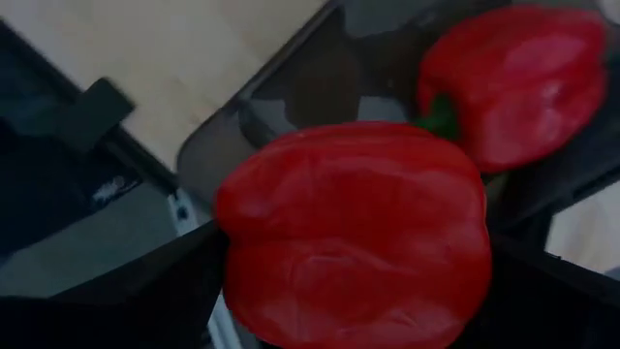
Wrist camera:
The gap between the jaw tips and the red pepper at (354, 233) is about 3 centimetres.
